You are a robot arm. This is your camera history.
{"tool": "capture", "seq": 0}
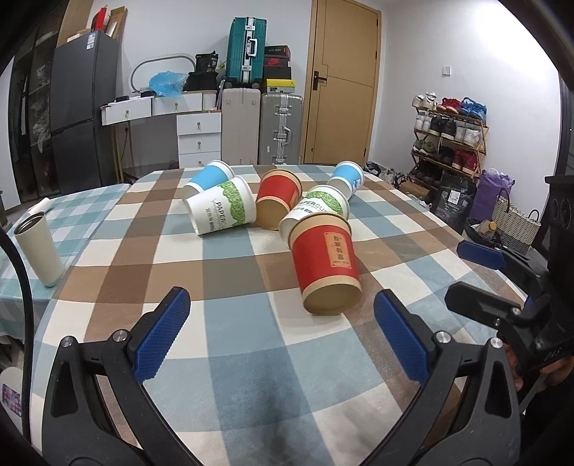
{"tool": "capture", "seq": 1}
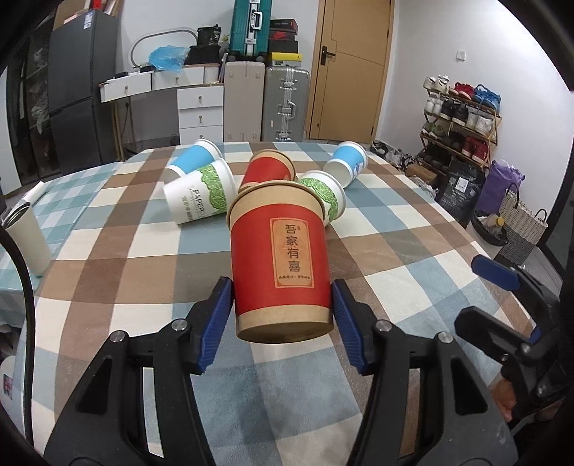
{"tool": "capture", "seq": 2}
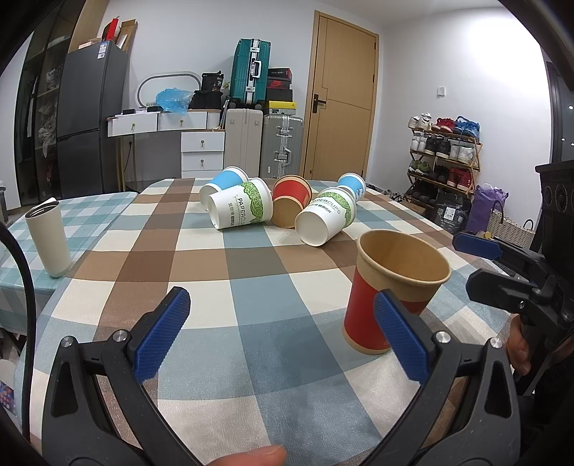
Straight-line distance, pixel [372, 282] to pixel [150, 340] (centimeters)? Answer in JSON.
{"answer_cm": 12.3}
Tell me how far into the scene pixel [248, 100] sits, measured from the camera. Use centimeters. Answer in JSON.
{"answer_cm": 159.1}
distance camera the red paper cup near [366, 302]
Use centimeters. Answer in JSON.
{"answer_cm": 13.4}
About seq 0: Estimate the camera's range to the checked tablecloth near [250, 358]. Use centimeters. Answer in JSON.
{"answer_cm": 15.6}
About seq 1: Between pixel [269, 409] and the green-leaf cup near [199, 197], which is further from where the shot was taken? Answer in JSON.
{"answer": "green-leaf cup near [199, 197]"}
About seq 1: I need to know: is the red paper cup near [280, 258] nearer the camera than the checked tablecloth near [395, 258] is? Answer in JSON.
{"answer": true}
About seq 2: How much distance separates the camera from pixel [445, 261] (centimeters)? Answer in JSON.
{"answer_cm": 12.8}
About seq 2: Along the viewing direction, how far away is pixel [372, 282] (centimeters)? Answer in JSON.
{"answer_cm": 12.5}
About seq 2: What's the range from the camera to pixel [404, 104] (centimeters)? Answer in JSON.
{"answer_cm": 209.0}
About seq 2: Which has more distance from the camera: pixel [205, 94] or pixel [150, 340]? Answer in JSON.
{"answer": "pixel [205, 94]"}
